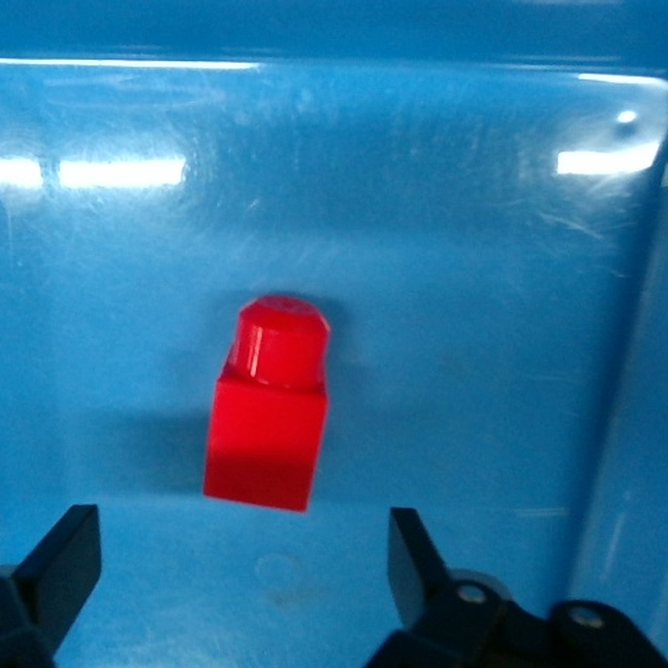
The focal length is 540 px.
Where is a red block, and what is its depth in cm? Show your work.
Position in the image: (269, 415)
Endpoints: (214, 391), (327, 410)
Apparent span = √((327 - 214)² + (410 - 391)²) = 115 px
True span ≈ 3.0 cm
Distance from the camera = focal length × true span / apparent span = 540 × 3.0 / 115 = 14.1 cm
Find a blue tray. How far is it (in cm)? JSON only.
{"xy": [496, 279], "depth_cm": 16.2}
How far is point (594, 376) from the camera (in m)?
0.17
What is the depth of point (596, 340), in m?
0.17
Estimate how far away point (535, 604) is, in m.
0.20
